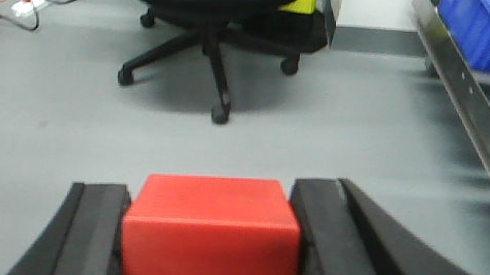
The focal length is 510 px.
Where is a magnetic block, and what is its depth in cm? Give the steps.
Position in the image: (210, 243)
Opposite edges: (123, 257), (297, 257)
Apparent size = 297 − 123 = 174 px
Actual size ≈ 3.3 cm
Distance from the camera = focal length × actual size / apparent size = 510 × 3.3 / 174 = 9.7 cm
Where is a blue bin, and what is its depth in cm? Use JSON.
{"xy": [488, 0], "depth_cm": 122.2}
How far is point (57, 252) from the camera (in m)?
0.089
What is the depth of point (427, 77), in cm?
176.5
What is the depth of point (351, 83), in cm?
172.8
